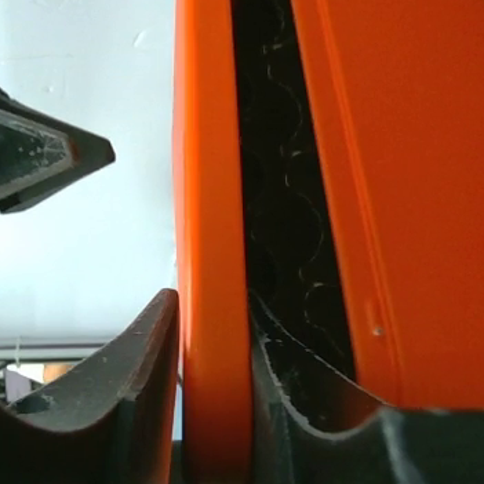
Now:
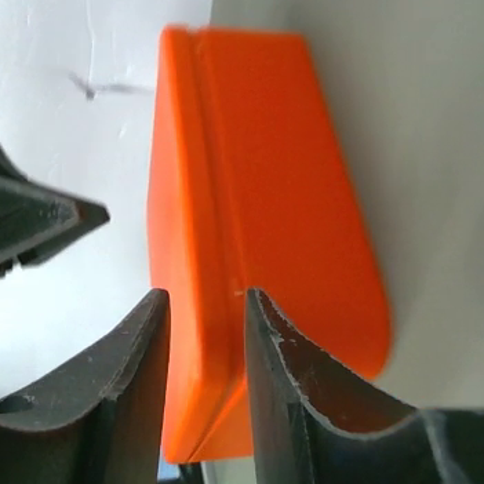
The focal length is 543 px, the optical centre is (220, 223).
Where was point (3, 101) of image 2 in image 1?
out of view
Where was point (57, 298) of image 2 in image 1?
[59, 231]
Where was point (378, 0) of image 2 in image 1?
out of view
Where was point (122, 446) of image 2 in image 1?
on the gripper
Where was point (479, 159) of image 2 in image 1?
out of view
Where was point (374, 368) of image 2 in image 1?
out of view
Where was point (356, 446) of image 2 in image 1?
on the gripper
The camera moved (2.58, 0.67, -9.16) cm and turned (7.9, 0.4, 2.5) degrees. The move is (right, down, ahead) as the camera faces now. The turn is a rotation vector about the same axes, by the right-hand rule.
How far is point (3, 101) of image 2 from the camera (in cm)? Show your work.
Same point in image 1: out of view, so can't triangulate
Depth by eye: about 58.4 cm
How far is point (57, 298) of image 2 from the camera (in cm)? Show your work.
Same point in image 1: (59, 231)
Lens distortion: small
Without the rotation = (59, 231) rotated by (-7.9, -0.4, -2.5) degrees = (55, 314)
Disparity in y = 314 - 298 = 16 px
Pixels from centre = 314 - 223 = 91 px
Depth = (focal length * move down - pixels from centre * move ahead) / disparity = (543 * 0.67 - 91 * (-9.16)) / 16 = (363.81 - (-833.56)) / 16 = 1197.37 / 16 = 74.8 cm
